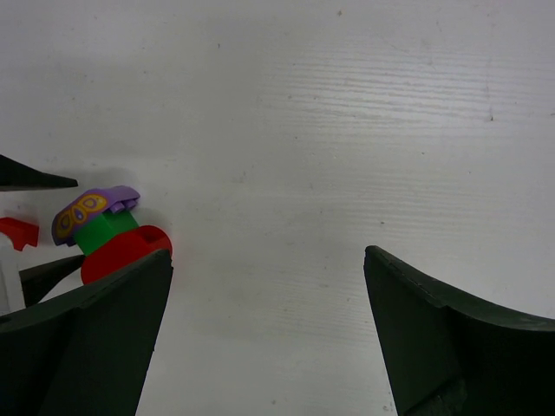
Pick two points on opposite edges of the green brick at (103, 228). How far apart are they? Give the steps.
Physical span: about 1.8 cm
Edge pixels: (97, 217), (110, 239)
Apparent span = sqrt((110 - 97)^2 + (239 - 217)^2) = 26 px
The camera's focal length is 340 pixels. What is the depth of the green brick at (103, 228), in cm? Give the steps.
Depth = focal length * physical span / apparent span = 340 * 1.8 / 26 = 23.5 cm
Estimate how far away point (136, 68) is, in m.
0.257
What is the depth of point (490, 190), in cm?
23.4
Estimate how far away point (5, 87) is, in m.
0.275
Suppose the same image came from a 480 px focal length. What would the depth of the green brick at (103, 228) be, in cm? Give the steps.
Depth = focal length * physical span / apparent span = 480 * 1.8 / 26 = 33.2 cm
